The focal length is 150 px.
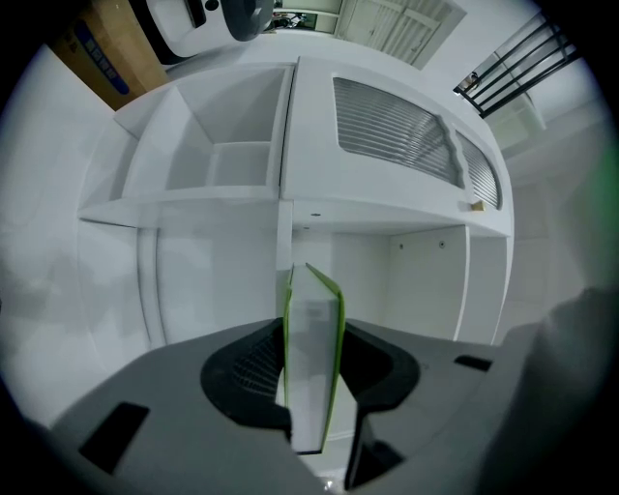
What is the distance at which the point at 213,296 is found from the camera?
0.37 m

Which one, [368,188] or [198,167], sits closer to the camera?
[368,188]

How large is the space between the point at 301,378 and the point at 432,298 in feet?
1.11

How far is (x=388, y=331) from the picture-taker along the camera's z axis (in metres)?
0.07

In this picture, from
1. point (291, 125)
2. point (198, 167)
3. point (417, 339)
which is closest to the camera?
point (417, 339)

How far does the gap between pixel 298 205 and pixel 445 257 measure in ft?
1.02

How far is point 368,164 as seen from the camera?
152 mm

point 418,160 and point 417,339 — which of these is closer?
point 417,339

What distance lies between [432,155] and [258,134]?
428 millimetres

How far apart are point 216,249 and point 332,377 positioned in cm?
41.5

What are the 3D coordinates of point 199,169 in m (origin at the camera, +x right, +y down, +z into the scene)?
(-0.303, -0.213, 0.318)

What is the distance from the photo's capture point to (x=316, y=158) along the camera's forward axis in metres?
0.14

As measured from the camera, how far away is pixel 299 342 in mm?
73

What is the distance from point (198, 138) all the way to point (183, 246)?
307 mm

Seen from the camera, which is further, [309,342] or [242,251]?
[242,251]

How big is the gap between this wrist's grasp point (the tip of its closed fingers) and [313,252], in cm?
29.2

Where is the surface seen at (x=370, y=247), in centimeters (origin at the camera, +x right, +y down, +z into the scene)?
(18.4, 0.1, 41.9)

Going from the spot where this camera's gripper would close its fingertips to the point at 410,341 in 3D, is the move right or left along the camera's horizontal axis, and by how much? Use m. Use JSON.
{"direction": "right", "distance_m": 0.038}

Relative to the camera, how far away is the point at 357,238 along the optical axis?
41.5 centimetres

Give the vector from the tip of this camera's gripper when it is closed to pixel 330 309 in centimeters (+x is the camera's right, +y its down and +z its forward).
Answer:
(0.3, -1.8, -3.3)

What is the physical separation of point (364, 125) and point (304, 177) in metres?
0.13

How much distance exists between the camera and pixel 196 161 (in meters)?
0.30

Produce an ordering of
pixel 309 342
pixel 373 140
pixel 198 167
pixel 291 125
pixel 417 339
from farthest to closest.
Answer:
1. pixel 198 167
2. pixel 373 140
3. pixel 291 125
4. pixel 309 342
5. pixel 417 339

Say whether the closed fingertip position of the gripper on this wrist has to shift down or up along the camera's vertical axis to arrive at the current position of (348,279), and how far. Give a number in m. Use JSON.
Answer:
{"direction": "down", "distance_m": 0.043}

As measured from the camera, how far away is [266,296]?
1.265 ft

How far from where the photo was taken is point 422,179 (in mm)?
162

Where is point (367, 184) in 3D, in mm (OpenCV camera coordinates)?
(65, -71, 152)
